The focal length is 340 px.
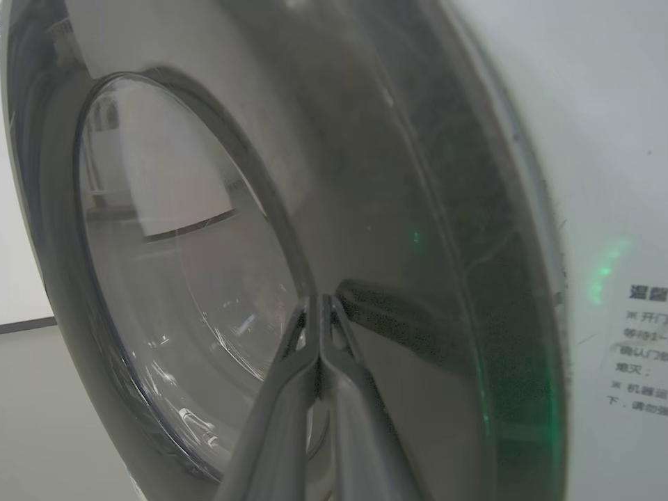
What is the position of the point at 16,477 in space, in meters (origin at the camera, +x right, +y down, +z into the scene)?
(-0.654, 0.471, 0.628)

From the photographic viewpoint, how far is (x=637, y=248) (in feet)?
0.300

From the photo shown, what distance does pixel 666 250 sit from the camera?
8.9 cm

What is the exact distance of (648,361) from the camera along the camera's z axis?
9.8cm

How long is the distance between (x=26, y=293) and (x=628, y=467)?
1.637 m

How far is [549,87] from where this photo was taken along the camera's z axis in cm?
9.7

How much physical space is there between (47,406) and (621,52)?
1.221 metres

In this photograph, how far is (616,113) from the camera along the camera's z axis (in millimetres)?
91

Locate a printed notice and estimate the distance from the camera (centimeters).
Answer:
(666, 355), 9.5 centimeters

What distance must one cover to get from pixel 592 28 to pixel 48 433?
44.08 inches

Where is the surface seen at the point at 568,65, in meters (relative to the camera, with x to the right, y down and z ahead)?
(0.062, -0.049, 0.093)

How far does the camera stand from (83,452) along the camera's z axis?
2.270 feet

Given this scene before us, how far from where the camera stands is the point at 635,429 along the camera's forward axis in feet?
0.352

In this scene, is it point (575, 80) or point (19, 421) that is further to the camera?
point (19, 421)

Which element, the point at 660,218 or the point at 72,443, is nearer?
the point at 660,218

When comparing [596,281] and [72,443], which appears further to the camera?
[72,443]

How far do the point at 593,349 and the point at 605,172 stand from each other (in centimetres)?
5.1

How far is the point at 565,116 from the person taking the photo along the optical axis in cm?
9.7
